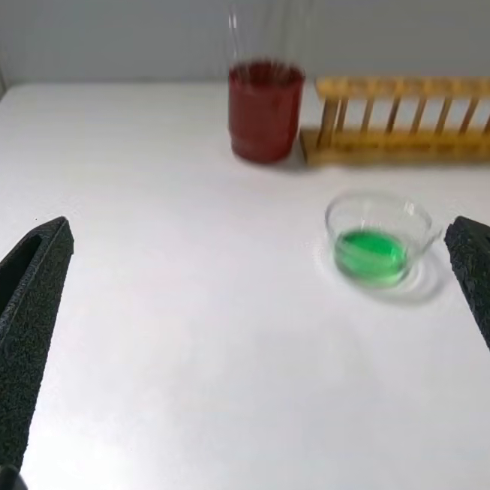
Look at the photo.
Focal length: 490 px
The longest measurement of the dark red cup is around 0.11 meters.
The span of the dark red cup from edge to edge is 0.07 meters.
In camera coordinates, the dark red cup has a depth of 0.52 meters.
